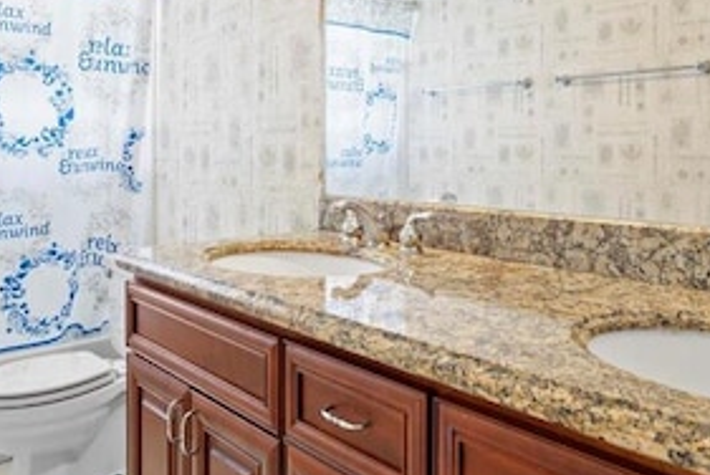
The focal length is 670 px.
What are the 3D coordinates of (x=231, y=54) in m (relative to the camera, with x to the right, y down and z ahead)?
(-0.44, -0.67, 2.38)

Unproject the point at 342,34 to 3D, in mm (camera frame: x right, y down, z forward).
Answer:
(-35, -601, 1915)

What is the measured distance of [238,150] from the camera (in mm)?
2378

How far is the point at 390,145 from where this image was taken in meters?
1.82

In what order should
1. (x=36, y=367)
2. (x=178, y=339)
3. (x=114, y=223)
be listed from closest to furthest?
(x=178, y=339) → (x=36, y=367) → (x=114, y=223)

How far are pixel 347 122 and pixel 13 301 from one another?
1525 mm

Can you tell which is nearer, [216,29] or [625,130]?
[625,130]

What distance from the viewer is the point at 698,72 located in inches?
45.1

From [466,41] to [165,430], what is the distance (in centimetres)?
111

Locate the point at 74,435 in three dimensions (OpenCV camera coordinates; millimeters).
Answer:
(-862, 596, 2201)

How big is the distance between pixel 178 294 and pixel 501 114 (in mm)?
813

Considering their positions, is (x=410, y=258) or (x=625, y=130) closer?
(x=625, y=130)

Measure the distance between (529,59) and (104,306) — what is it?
6.81 ft

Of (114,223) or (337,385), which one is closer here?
(337,385)

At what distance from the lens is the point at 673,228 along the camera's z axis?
119 centimetres

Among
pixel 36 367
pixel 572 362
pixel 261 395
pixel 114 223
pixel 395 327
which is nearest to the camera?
pixel 572 362

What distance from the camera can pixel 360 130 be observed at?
1.91 meters

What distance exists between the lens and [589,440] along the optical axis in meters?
0.70

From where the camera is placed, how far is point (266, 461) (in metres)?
1.18

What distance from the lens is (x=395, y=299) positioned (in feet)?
3.63

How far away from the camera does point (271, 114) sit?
2.20 meters

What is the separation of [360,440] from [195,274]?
0.50 metres

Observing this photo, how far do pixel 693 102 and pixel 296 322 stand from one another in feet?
2.59
